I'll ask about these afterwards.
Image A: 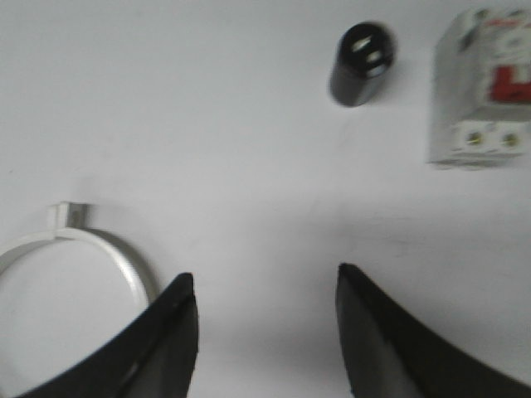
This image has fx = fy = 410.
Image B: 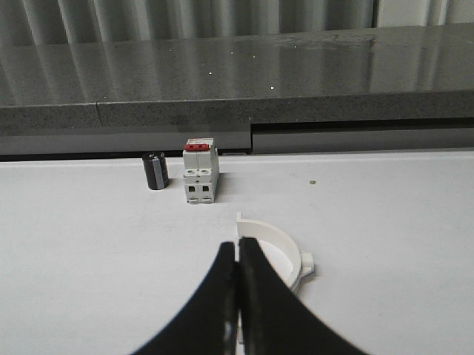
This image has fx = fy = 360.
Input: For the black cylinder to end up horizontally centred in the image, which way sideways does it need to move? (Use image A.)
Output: Left
